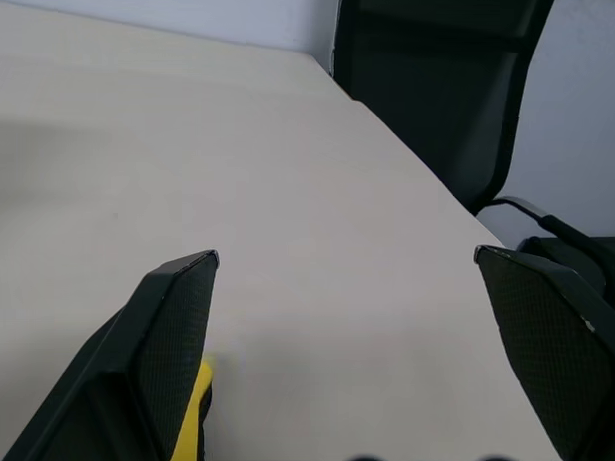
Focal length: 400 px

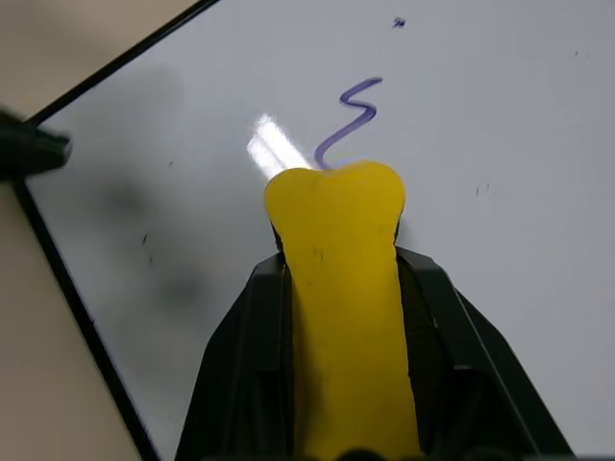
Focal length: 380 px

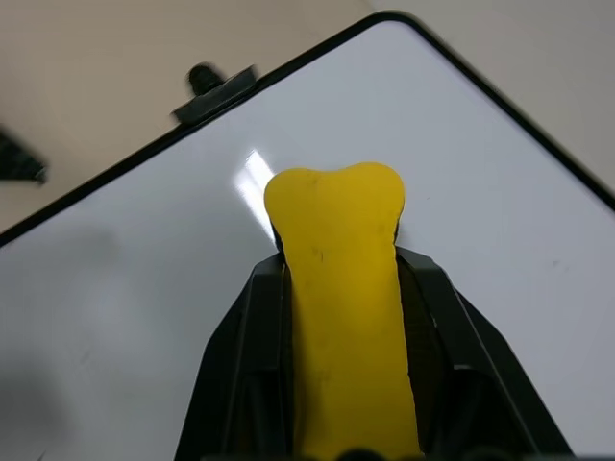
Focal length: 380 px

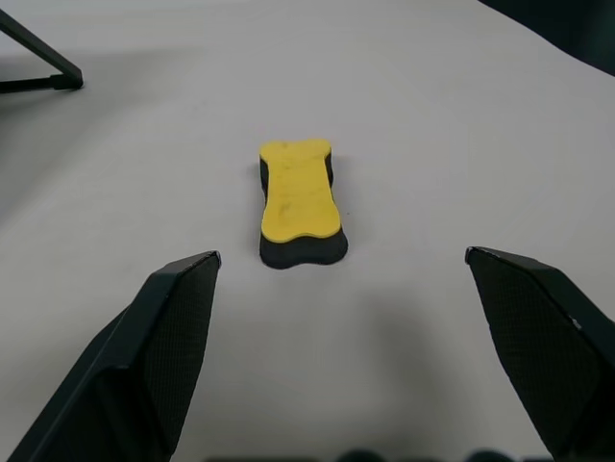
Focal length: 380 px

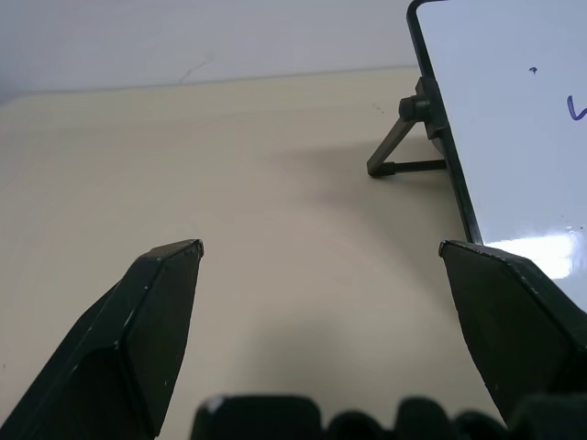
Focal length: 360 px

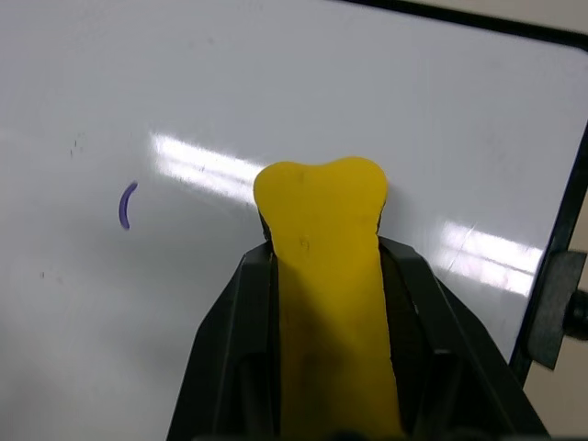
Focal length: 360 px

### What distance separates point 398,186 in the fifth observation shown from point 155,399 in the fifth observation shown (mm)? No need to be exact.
~263 mm

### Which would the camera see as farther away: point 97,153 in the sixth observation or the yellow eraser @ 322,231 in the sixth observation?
point 97,153 in the sixth observation

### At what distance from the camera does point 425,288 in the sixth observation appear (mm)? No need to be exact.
~73 mm

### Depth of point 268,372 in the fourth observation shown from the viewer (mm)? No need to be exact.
~125 mm

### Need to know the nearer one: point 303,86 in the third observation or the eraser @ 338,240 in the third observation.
the eraser @ 338,240 in the third observation

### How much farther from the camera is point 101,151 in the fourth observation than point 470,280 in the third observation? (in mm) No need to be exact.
109 mm

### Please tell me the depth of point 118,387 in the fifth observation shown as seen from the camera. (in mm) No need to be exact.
~62 mm

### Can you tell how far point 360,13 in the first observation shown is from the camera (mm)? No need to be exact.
~699 mm

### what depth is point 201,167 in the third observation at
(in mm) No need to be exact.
~126 mm

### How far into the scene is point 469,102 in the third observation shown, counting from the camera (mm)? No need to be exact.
~127 mm

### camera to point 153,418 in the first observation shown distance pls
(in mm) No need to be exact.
~65 mm

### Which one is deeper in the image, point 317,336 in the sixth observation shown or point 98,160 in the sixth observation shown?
point 98,160 in the sixth observation shown

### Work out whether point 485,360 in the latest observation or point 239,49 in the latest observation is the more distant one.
point 239,49 in the latest observation

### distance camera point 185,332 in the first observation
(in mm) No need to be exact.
~80 mm

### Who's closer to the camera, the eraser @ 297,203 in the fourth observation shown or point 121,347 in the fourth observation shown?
point 121,347 in the fourth observation shown

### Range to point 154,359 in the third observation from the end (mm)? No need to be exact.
~64 mm

